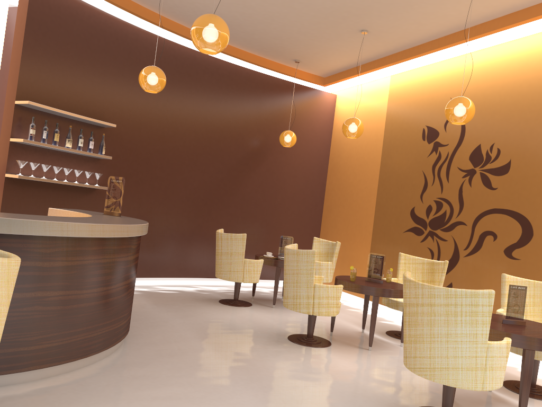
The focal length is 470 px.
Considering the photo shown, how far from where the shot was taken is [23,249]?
3.05m

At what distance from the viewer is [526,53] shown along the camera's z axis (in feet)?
18.9

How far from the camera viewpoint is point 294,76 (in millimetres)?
8556

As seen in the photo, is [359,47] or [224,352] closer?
[224,352]

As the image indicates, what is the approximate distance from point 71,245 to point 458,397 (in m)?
3.30

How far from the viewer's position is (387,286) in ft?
17.2

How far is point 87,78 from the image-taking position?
6.33 metres

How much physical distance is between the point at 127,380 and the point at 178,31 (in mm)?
5358

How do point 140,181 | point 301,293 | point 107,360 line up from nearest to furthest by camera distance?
point 107,360, point 301,293, point 140,181

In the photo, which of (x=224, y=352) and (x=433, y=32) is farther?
(x=433, y=32)

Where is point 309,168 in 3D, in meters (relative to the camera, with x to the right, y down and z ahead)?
(0.75, -0.68, 9.01)

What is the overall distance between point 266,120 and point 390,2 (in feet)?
11.1

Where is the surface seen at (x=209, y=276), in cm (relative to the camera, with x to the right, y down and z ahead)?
(-105, 125, 802)

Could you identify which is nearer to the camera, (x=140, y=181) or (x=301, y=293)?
(x=301, y=293)

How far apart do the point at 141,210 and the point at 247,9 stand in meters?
3.28

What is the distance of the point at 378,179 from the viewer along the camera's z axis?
789 centimetres

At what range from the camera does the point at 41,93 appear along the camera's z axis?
5818mm

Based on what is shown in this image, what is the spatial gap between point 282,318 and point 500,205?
3077 millimetres

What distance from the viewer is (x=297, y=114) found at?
8830 mm

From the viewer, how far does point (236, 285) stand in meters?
6.63

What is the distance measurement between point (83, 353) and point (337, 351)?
2513 mm

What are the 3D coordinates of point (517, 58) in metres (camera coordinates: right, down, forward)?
(3.08, -1.81, 5.86)

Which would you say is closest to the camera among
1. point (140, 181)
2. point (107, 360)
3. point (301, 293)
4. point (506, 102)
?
point (107, 360)
